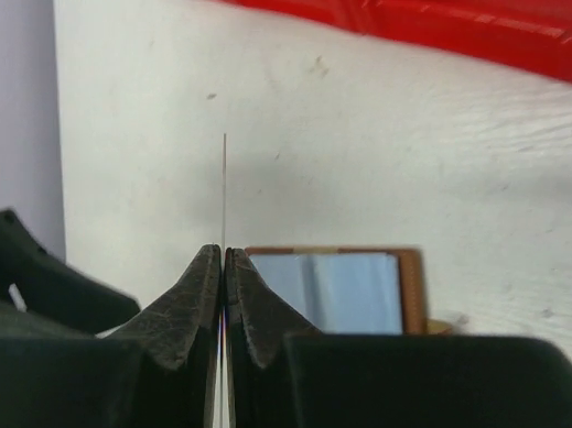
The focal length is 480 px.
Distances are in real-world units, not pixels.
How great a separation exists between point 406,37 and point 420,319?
160 mm

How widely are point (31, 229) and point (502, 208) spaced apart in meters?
0.701

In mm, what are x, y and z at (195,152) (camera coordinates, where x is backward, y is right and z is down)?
(-450, -87, -59)

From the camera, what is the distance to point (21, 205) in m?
0.716

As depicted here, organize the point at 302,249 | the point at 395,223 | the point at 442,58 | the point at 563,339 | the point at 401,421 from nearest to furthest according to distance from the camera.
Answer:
the point at 401,421, the point at 563,339, the point at 442,58, the point at 395,223, the point at 302,249

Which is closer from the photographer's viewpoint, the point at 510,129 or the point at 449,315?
the point at 510,129

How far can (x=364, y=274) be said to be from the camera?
0.316 metres

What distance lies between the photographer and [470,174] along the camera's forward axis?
27.1 cm

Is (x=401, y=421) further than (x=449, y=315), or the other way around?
(x=449, y=315)

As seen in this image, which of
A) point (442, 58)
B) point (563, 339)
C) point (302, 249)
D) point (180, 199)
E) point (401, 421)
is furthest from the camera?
point (180, 199)

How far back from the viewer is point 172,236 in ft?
1.616

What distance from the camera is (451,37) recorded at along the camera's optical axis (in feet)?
0.773

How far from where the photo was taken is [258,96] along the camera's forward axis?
382mm

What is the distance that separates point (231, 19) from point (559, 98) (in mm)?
261

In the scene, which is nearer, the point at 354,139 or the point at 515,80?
the point at 515,80

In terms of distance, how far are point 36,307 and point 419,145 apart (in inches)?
10.18

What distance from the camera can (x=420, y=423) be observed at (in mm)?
32

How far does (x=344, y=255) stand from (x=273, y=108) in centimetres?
12.8

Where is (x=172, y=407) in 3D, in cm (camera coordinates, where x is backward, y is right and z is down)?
(-4.8, -1.2, 2.0)

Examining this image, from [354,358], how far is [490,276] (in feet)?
0.844

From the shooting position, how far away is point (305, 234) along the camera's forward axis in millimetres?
360

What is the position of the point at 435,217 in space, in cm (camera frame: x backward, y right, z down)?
(-28.7, 8.5, 0.2)

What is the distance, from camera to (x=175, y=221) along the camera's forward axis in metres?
0.486
